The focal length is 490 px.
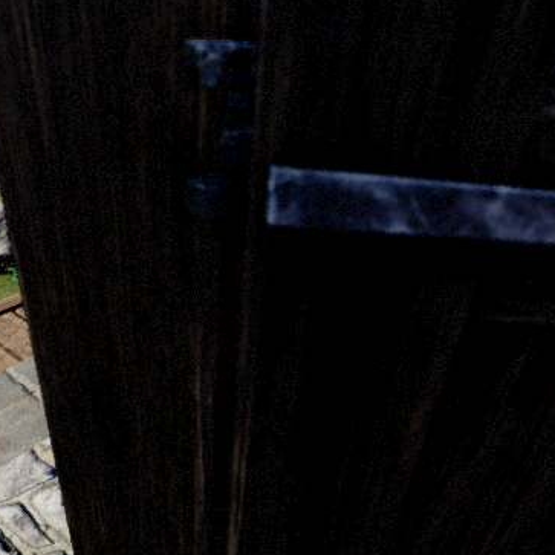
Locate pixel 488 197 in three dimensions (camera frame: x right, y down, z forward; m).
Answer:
(0.12, -0.04, 0.26)

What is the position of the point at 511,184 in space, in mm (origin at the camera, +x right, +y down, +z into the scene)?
(131, -51, 266)

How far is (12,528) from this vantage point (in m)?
1.94

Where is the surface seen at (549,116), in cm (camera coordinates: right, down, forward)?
(14, -8, 25)

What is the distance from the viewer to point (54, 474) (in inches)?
84.9

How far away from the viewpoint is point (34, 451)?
7.39 ft

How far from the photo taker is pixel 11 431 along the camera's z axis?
233cm

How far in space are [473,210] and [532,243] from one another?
0.14ft

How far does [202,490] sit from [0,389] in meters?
2.39

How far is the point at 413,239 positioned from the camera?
27 cm

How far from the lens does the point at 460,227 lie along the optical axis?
0.26m

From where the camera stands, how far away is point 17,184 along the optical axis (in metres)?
0.59

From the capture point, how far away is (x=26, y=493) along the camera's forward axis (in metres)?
2.07

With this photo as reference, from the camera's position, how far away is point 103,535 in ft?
2.79
